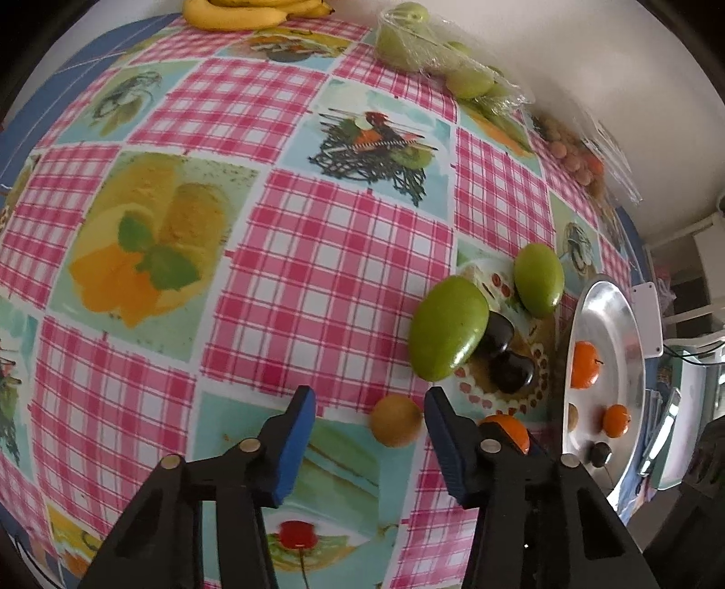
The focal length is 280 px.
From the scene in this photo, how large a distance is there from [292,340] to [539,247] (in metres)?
0.170

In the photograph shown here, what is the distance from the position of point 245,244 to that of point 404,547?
0.196 meters

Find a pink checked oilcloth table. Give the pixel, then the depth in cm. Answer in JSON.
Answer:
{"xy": [317, 271], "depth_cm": 14.2}

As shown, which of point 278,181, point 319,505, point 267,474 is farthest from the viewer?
point 278,181

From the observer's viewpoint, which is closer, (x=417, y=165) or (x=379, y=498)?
(x=379, y=498)

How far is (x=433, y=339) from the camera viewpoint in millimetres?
125

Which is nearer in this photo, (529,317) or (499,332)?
(499,332)

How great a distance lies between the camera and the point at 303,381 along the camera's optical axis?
129mm

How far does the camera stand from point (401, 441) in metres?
0.122

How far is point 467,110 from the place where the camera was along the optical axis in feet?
0.715

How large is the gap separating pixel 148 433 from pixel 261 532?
9.5cm

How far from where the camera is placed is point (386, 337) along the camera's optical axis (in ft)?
0.483

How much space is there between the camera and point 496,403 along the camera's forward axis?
164 mm

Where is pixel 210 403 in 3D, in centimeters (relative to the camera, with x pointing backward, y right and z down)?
(-11.2, -7.3, 4.0)

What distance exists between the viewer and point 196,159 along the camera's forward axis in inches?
5.02

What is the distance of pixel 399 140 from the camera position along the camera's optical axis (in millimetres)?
179

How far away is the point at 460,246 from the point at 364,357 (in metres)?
0.100

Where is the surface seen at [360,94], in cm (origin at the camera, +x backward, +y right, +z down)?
(-17.6, -0.6, -18.7)

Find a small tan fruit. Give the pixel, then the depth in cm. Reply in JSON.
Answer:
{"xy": [394, 420], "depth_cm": 12.1}
